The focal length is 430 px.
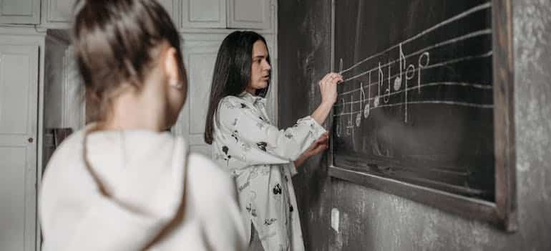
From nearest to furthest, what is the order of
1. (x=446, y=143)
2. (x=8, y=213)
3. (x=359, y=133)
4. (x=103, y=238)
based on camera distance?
(x=103, y=238) < (x=446, y=143) < (x=359, y=133) < (x=8, y=213)

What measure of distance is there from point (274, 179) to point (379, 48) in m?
0.70

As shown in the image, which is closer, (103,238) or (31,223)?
(103,238)

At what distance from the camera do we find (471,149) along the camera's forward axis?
75 cm

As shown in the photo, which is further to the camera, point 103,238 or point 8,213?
point 8,213

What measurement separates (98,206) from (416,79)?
0.73m

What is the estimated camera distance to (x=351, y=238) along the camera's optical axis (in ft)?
5.49

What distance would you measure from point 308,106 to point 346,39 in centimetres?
81

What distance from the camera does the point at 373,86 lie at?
51.2 inches

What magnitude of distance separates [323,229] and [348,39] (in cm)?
101

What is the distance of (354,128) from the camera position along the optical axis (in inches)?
58.5

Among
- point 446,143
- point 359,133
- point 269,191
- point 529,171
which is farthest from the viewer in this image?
point 269,191

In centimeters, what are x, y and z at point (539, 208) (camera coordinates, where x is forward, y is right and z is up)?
(66, 40, -13)

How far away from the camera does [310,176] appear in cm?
236

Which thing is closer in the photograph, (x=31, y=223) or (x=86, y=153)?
(x=86, y=153)

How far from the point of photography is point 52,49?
3.69 meters

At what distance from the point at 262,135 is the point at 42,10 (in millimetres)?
2834

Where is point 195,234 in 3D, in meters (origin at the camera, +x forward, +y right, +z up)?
(0.59, -0.11, -0.15)

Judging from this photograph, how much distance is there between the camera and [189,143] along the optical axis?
3.62m

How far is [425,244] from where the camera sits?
1.02 m

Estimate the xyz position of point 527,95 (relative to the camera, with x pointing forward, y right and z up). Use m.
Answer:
(0.66, 0.39, 0.05)

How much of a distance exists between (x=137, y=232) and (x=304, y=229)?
217cm

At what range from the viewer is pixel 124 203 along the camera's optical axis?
1.87 feet
